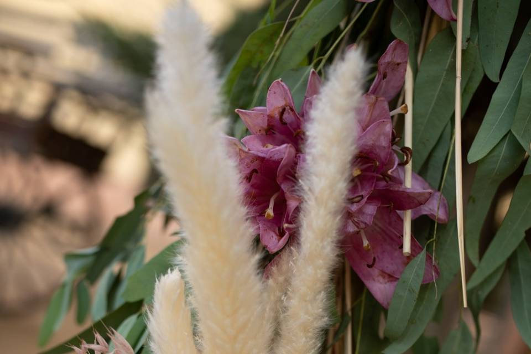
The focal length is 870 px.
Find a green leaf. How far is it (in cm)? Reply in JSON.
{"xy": [437, 90], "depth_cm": 91.5}
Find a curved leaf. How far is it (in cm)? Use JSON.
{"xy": [489, 188], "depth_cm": 91.6}
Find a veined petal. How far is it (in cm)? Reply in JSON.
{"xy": [391, 71], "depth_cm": 86.5}
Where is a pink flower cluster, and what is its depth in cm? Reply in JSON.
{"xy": [366, 188], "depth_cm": 81.8}
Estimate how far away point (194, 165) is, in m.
0.62
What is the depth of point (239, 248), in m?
0.66
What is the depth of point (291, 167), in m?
0.81
